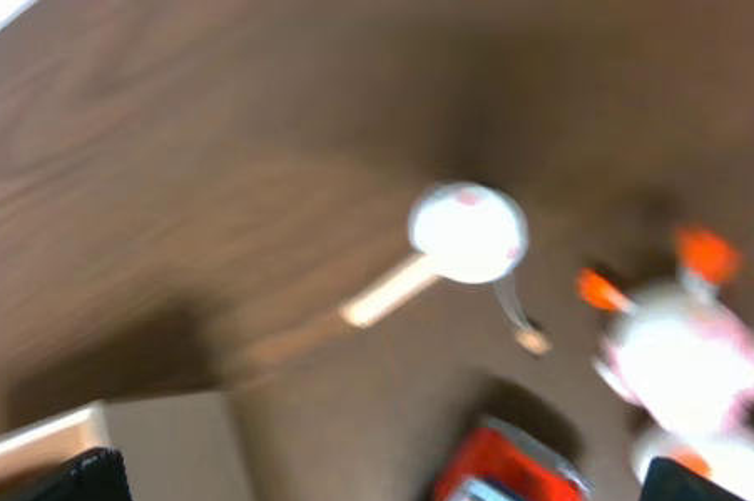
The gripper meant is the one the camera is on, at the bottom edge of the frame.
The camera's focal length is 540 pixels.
Question: sideways move needed to align with the wooden stick at column 412, row 274? (in millimeters) Tell me briefly.
Answer: Approximately 18 millimetres right.

Question: Teleop check — nudging the hand 90 millimetres forward, would it still be short of the wooden stick at column 412, row 274? Yes or no?
Answer: yes

